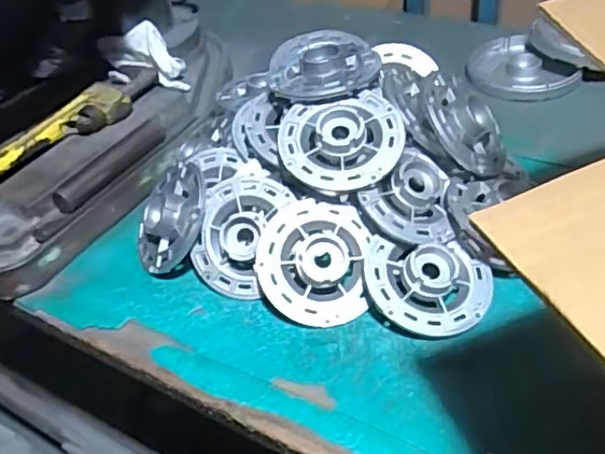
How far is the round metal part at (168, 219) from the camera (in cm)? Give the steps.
Endpoints: (186, 162), (158, 275)
True span ≈ 11.3 cm
Apparent span = √((186 - 158)² + (275 - 162)²) = 116 px
Focal length ≈ 630 px
Distance from the camera = focal length · true span / apparent span = 630 · 11.3 / 116 = 61.4 cm
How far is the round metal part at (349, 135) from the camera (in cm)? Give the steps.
Endpoints: (276, 141), (406, 141)
True span ≈ 11.5 cm
Apparent span = 406 - 276 = 130 px
Distance from the camera = focal length · true span / apparent span = 630 · 11.5 / 130 = 55.7 cm
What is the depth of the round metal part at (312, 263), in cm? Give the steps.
Endpoints: (312, 198), (312, 327)
True span ≈ 11.1 cm
Apparent span = 327 - 198 = 129 px
Distance from the camera = focal length · true span / apparent span = 630 · 11.1 / 129 = 54.2 cm
